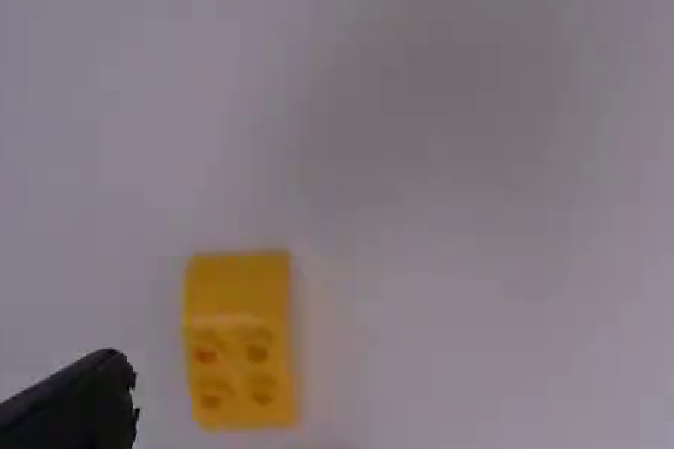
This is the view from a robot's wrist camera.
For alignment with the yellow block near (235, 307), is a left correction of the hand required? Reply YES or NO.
YES

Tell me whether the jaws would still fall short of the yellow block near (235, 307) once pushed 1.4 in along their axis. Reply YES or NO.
YES

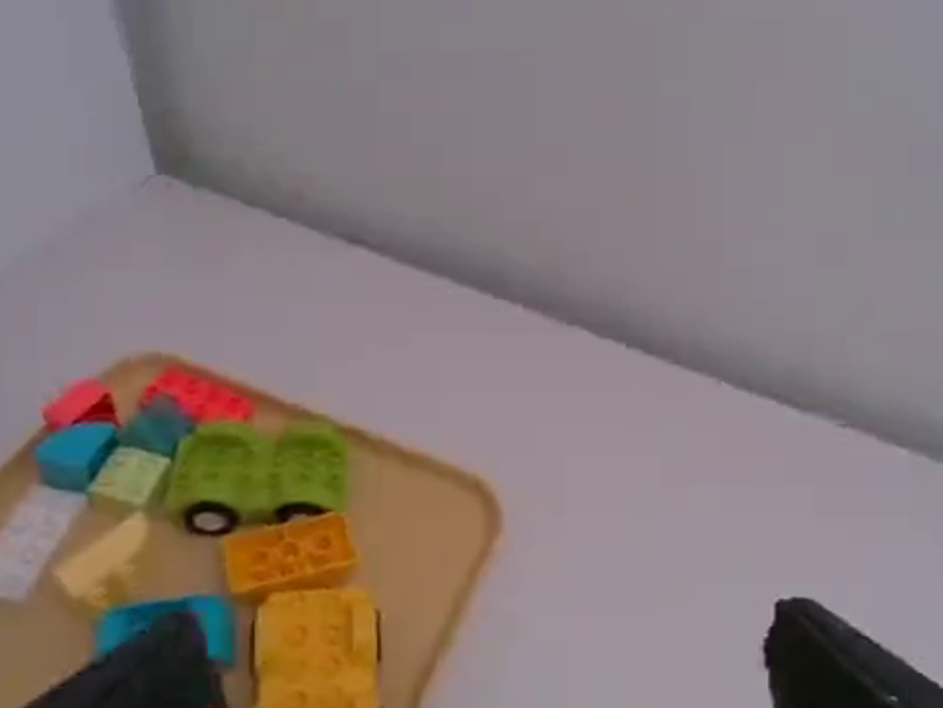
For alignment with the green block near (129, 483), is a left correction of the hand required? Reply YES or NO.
YES

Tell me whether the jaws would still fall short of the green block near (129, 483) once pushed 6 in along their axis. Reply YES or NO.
YES

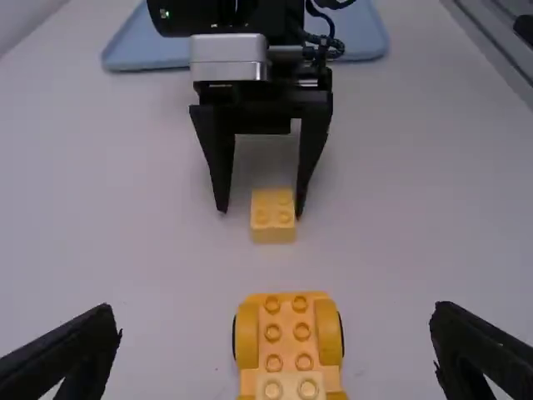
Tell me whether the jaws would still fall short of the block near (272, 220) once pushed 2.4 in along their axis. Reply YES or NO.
YES

